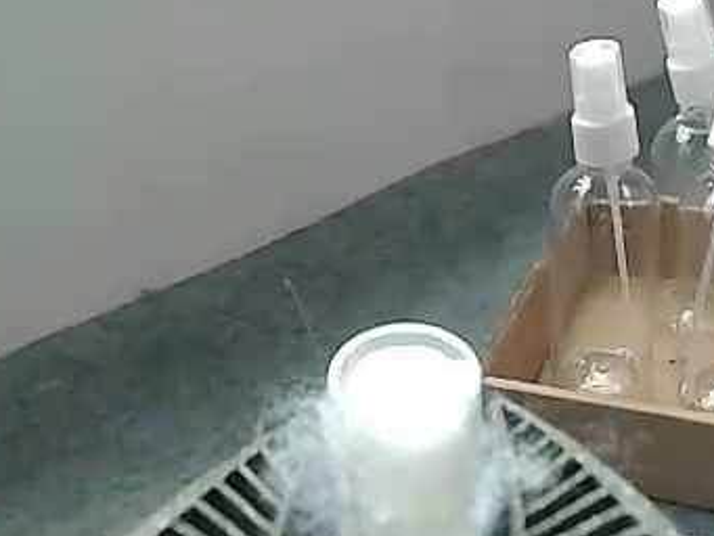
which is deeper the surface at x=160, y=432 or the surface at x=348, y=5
surface at x=348, y=5
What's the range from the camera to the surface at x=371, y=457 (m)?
0.110
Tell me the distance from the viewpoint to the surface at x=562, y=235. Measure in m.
0.353
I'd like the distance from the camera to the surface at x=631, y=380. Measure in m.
0.394
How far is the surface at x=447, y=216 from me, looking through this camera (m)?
0.549
